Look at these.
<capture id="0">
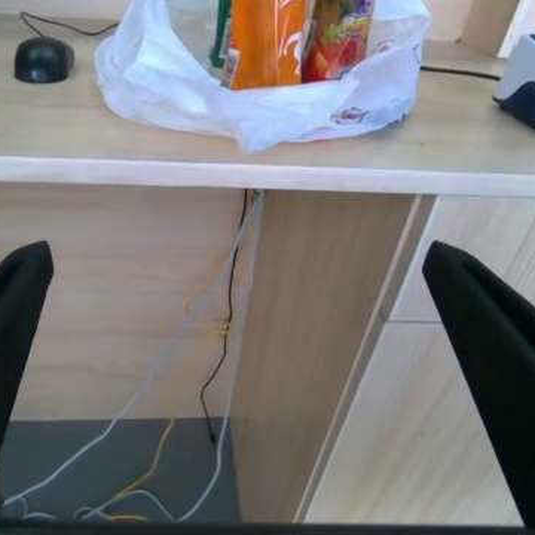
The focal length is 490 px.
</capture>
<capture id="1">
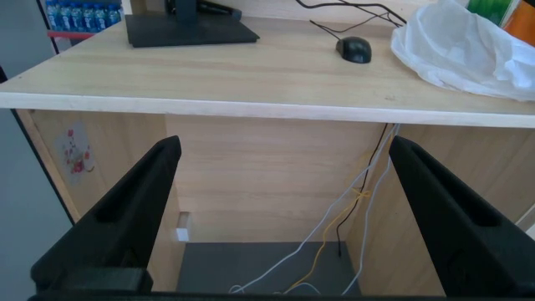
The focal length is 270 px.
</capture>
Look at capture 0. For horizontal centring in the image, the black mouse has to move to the right.
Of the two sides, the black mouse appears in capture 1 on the right.
